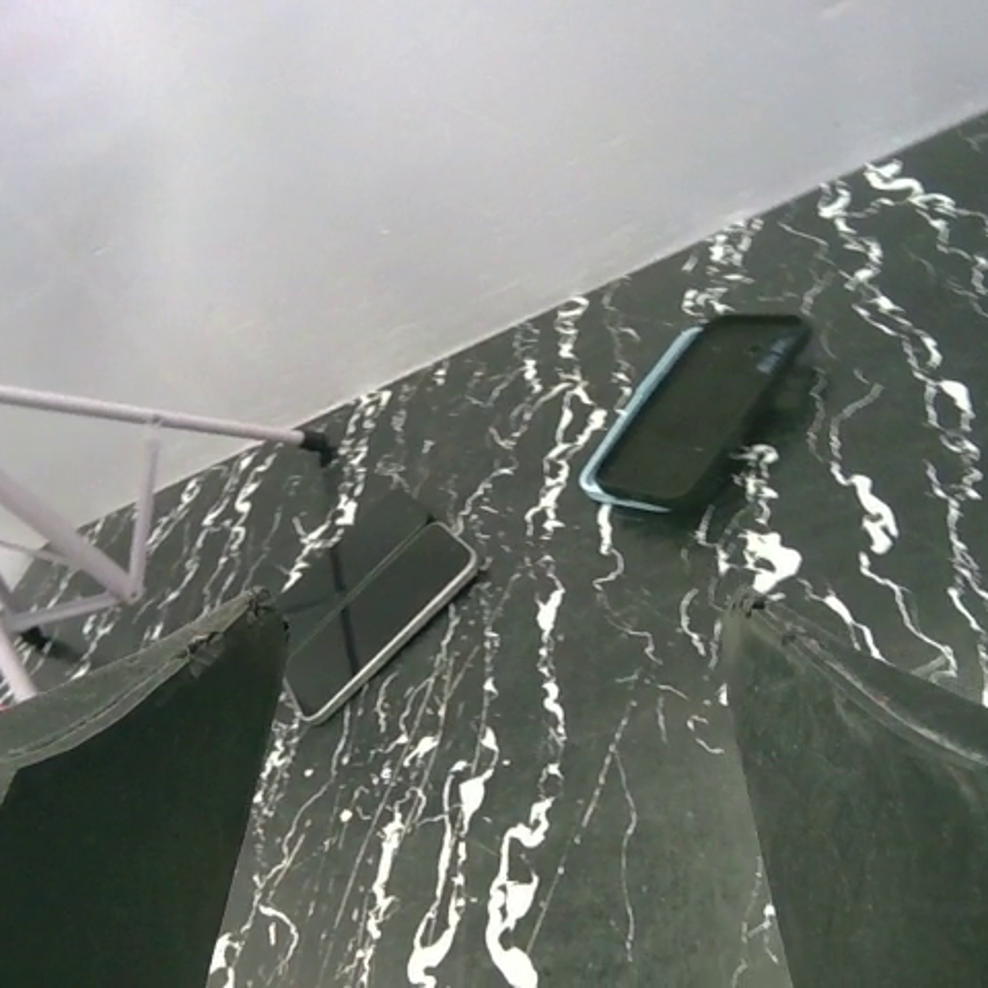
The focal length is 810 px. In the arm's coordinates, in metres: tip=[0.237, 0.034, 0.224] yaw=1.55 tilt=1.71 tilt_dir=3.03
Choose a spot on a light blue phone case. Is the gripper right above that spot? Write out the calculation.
Light blue phone case: pixel (680, 344)
Spot straight below the gripper: (828, 984)
Error right in the image ≈ 0.023 m (measured in the arm's xy plane; from this camera angle, the point appears left of the landing spot)
Error up in the image ≈ 0.372 m
Image right, in the arm's axes = (cos(yaw), sin(yaw)) = (cos(1.55), sin(1.55)) = (0.021, 1.000)
Image up, in the arm's axes = (-sin(yaw), cos(yaw)) = (-1.000, 0.021)
Move = error right × image right + error up × image up = 0.023 × (0.021, 1.000) + 0.372 × (-1.000, 0.021) = (-0.372, 0.031) m
Goal = tip + move = (0.237, 0.034) + (-0.372, 0.031) = (-0.135, 0.065) m
Distance to move = √((-0.372)² + 0.031²) = 0.373 m
Lined up (within 0.02 m)? 0.373 ≥ 0.02, so no
